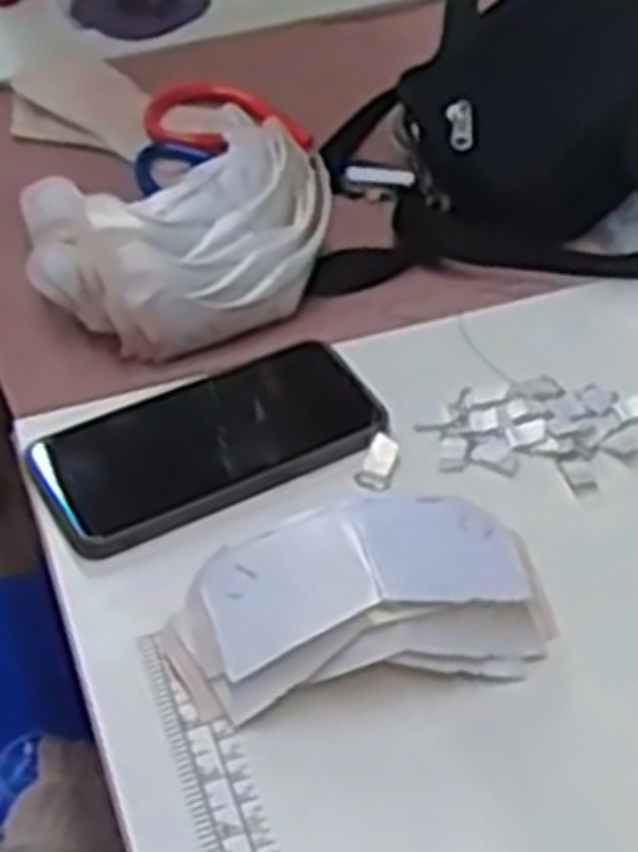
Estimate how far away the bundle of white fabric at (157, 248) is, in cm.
74.8
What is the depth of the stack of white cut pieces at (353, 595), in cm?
55.7
